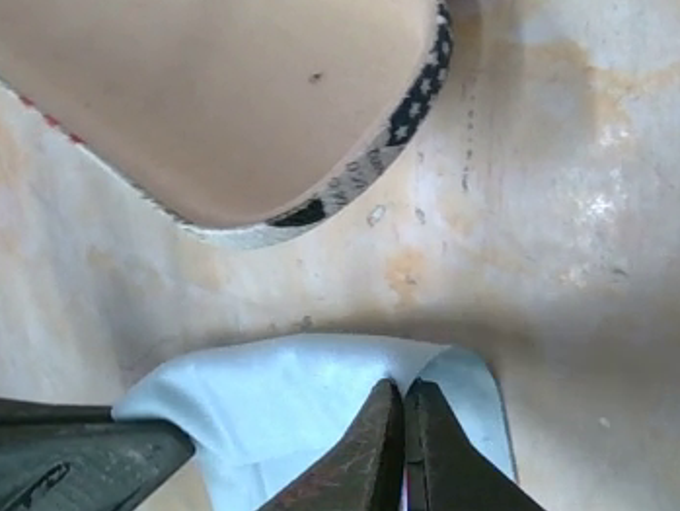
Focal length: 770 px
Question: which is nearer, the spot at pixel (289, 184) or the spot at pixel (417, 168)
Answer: spot at pixel (289, 184)

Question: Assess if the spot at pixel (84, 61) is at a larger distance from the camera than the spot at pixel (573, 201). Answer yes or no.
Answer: yes

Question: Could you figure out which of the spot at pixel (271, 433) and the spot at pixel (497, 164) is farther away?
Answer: spot at pixel (271, 433)

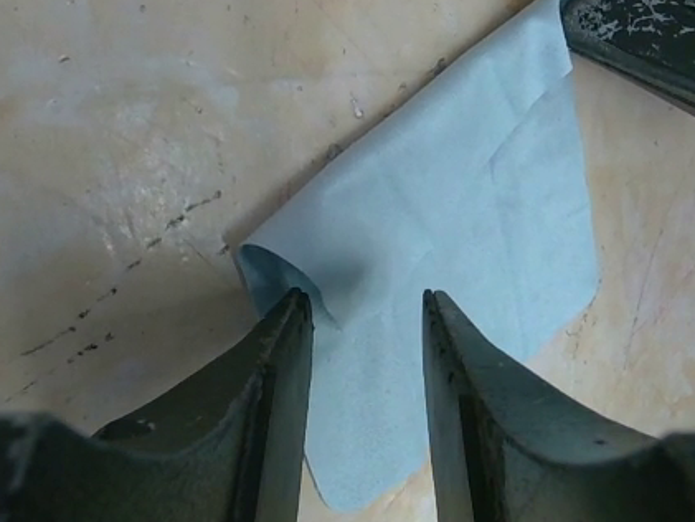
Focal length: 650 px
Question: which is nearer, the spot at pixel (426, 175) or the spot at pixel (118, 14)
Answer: spot at pixel (118, 14)

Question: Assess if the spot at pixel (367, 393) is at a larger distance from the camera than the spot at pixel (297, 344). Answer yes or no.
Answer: yes

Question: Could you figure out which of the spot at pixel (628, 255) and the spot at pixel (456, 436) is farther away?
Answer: spot at pixel (628, 255)

